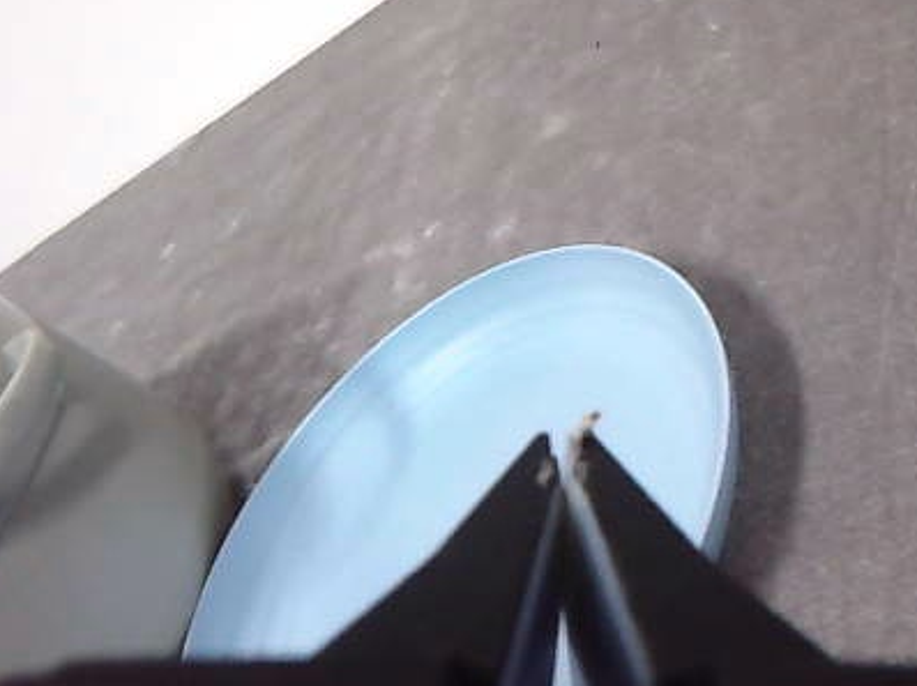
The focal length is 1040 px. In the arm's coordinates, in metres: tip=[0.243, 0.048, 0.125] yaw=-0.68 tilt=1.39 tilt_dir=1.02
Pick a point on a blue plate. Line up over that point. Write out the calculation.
Blue plate: at (478, 450)
Where the gripper would land: below the image
Offset right in the image ≈ -0.108 m
Offset up in the image ≈ 0.156 m
Image right, in the arm's axes = (cos(yaw), sin(yaw)) = (cos(-0.68), sin(-0.68)) = (0.778, -0.629)
Image up, in the arm's axes = (-sin(yaw), cos(yaw)) = (0.629, 0.778)
Move = offset right × image right + offset up × image up = -0.108 × (0.778, -0.629) + 0.156 × (0.629, 0.778) = (0.014, 0.189) m
Goal = tip + move = (0.243, 0.048) + (0.014, 0.189) = (0.257, 0.237) m
Length of the move = √(0.014² + 0.189²) = 0.190 m
Lined up to begin with (within 0.02 m)? 0.190 ≥ 0.02, so no
